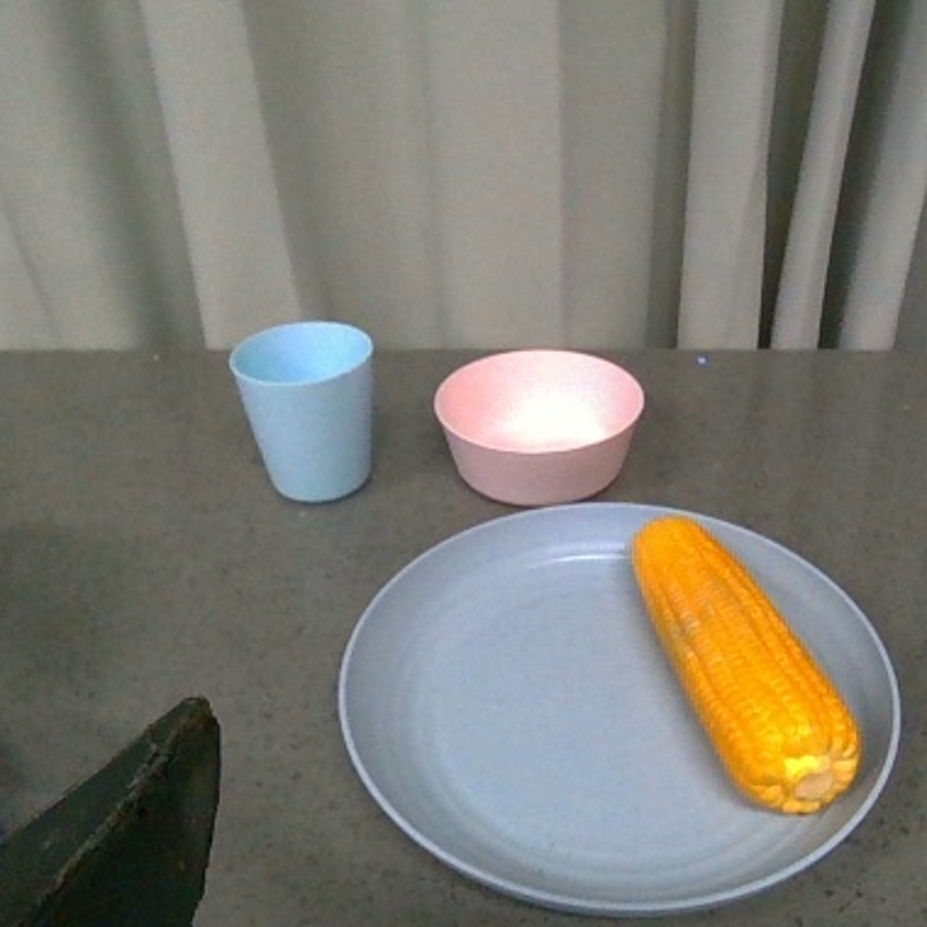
Left or right: which way must the jaws travel to line up with the cup seen at (328, 406)? Reply in plain English.
For the cup seen at (328, 406), it's left.
Check whether the corn seen at (784, 733) sits less than 58 centimetres away from the jaw tips. (yes/no)
Yes
Does the plate seen at (523, 733) lie closer than 50 centimetres to the tips of the claw? (yes/no)
Yes
What is the depth gap between the gripper fingertips and the cup seen at (328, 406), along the approach direction only? Reply in plain English.
Looks like 38.9 centimetres.
